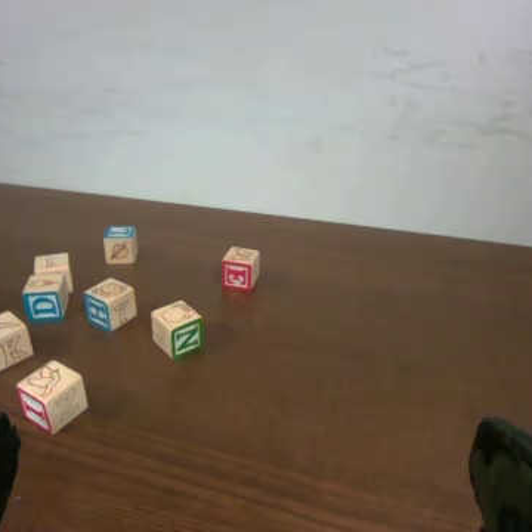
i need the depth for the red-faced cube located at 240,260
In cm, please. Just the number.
46.3
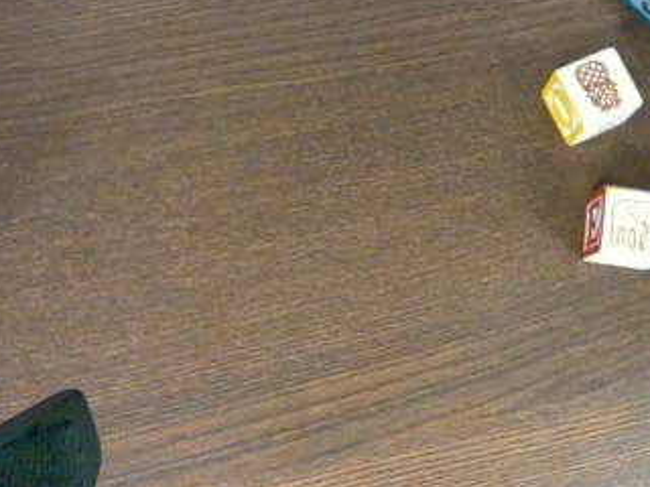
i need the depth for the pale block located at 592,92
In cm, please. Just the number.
29.3
